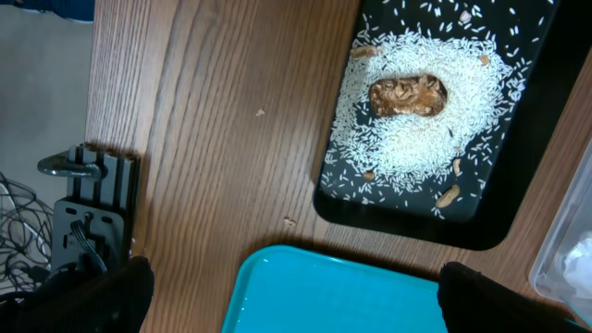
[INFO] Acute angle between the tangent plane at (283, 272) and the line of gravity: 90 degrees
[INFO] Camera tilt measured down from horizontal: 74 degrees
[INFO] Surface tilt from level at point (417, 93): 7 degrees
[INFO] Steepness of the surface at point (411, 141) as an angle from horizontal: 1 degree
